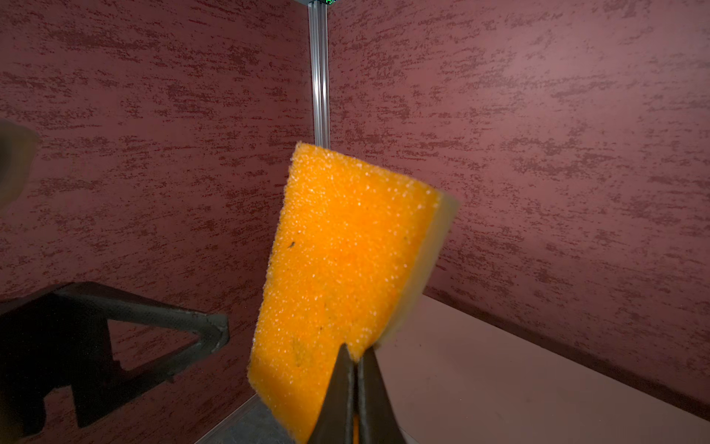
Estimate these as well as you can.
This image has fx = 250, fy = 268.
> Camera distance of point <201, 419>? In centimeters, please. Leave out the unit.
63.3
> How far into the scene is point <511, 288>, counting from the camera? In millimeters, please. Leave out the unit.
475
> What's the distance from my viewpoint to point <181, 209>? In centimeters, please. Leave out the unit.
50.8
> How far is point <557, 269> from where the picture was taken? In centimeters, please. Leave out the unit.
41.8
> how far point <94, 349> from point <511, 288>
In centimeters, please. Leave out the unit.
56.2
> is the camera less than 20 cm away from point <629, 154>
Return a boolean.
False
